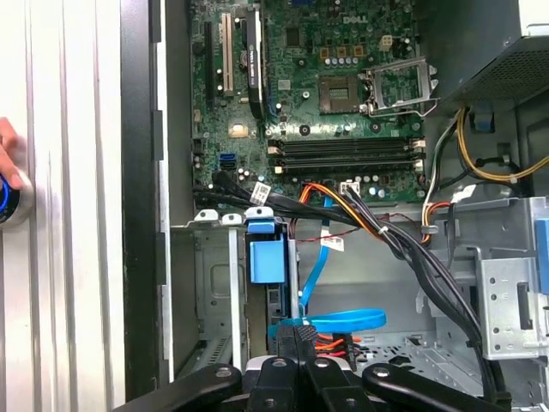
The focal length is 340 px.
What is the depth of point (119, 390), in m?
0.368
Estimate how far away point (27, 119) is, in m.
0.392
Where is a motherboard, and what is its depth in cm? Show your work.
Location: (310, 90)
Edges: (193, 101), (424, 101)
Size in the image = 424 - 193 = 231 px
Actual size: about 23.8 cm
Distance from the camera = focal length * actual size / size in the image = 340 * 23.8 / 231 = 35.0 cm
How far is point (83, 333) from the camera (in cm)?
37.4
